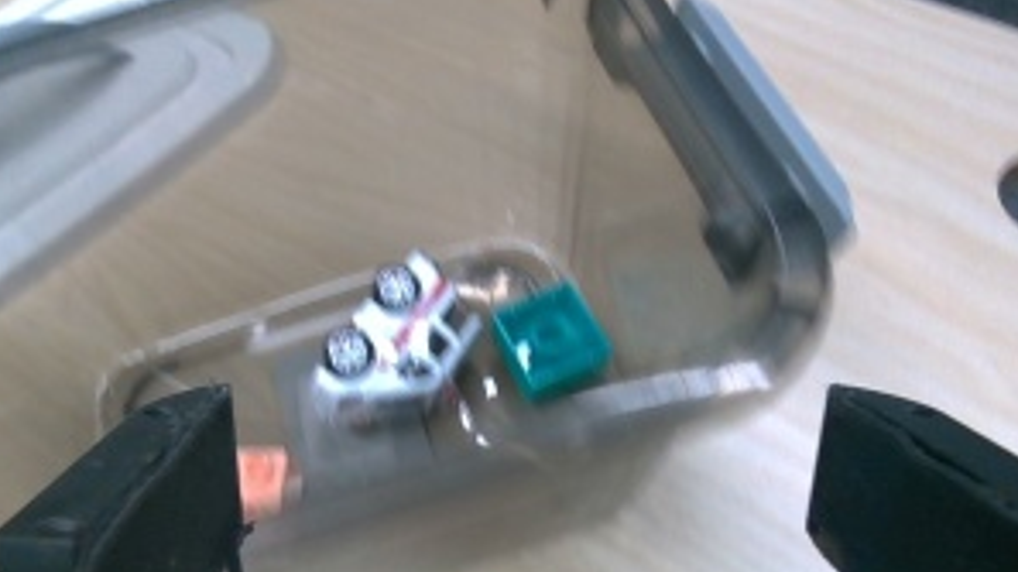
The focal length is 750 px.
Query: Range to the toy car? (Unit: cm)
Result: Approx. 24.9 cm
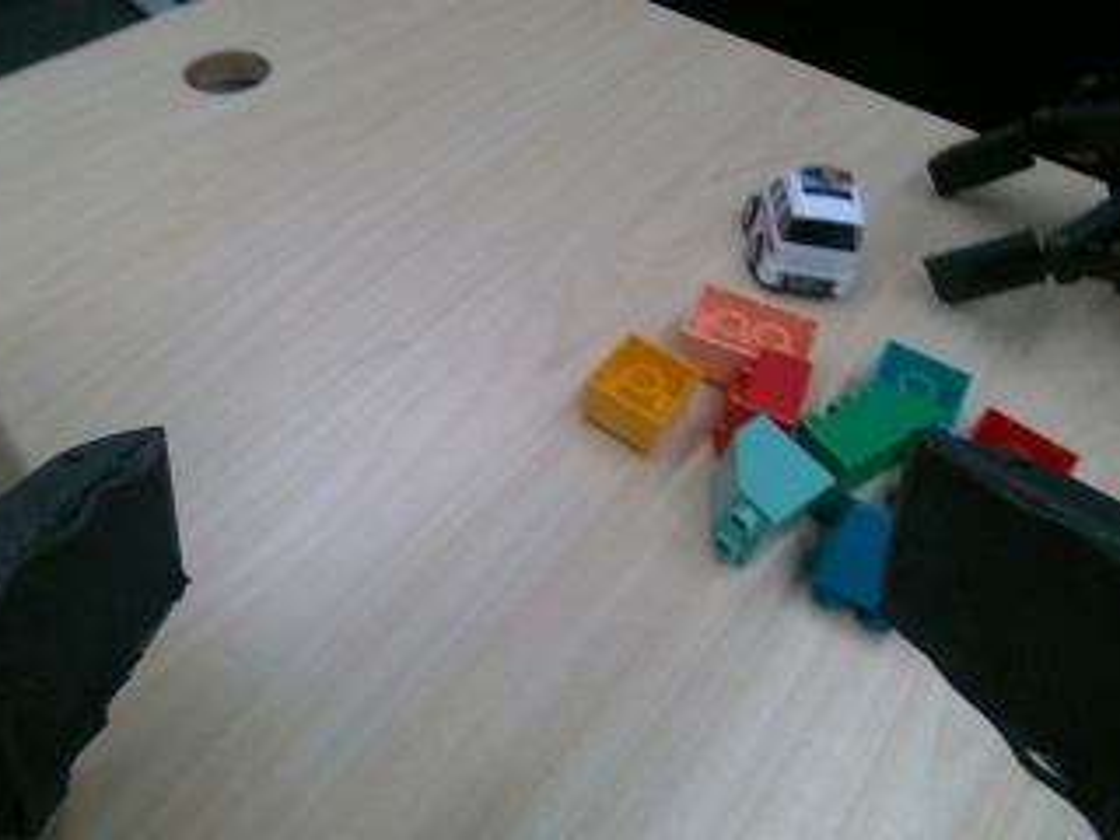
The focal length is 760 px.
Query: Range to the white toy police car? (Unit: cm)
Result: Approx. 31.1 cm
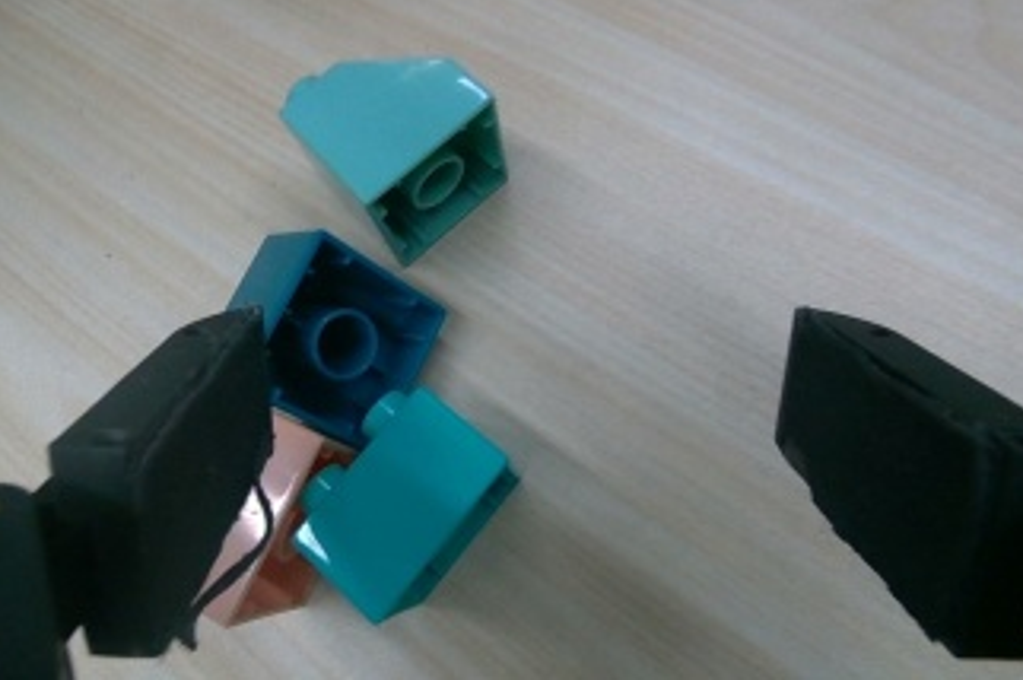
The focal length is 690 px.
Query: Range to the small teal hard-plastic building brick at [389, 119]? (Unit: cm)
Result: Approx. 12.9 cm
